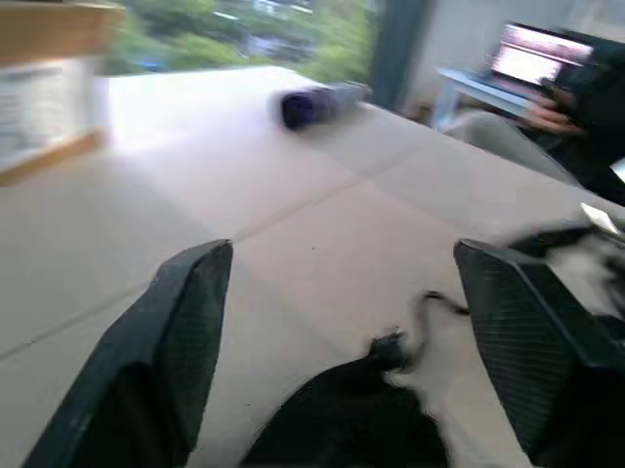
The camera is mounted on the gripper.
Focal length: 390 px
- pixel (376, 187) behind pixel (187, 311) (depth): 33.7 centimeters
- d(pixel (20, 113), pixel (187, 311)): 27.9 centimeters
- real distance pixel (286, 370) to pixel (536, 343): 15.0 centimeters
- pixel (376, 187) to pixel (336, 223) dist: 9.0 centimeters
- sensor-to-pixel (286, 370) distance: 19.8 centimeters
